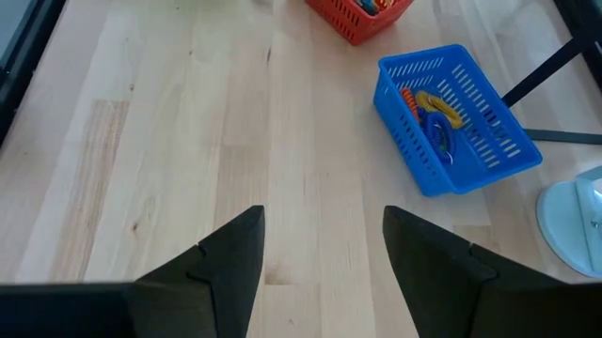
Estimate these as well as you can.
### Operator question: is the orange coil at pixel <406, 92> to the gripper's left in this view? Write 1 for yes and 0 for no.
0

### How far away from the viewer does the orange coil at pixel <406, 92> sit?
Roughly 31.9 centimeters from the viewpoint.

